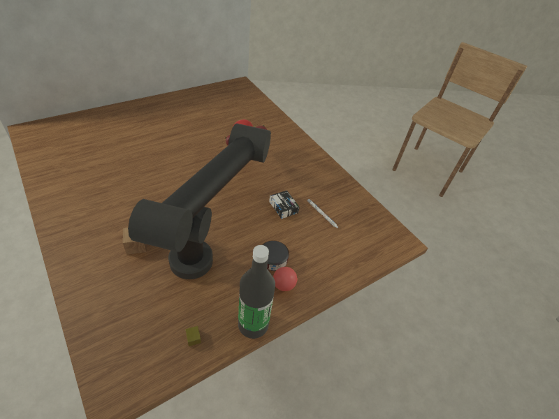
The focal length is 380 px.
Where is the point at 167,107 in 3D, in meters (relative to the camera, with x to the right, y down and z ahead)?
(-0.460, -0.417, 1.541)

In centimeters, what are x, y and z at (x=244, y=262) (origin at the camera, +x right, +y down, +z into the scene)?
(-9.7, 14.9, 105.8)

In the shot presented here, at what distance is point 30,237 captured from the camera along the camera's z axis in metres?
2.092

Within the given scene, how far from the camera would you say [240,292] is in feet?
2.610

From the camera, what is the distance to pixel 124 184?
1218 mm

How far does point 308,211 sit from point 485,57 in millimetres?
1941

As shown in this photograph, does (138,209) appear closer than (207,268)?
Yes

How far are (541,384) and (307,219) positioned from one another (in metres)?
1.552

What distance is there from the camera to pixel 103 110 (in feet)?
4.867

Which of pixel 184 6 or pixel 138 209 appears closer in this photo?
pixel 138 209

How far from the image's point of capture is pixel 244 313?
832 mm

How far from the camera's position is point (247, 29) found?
1.628 meters

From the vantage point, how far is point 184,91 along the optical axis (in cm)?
164.1

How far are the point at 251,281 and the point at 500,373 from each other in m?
1.683

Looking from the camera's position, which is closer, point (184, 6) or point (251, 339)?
point (251, 339)

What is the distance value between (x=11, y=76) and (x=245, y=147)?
0.917 meters

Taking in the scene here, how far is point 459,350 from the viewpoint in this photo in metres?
1.881
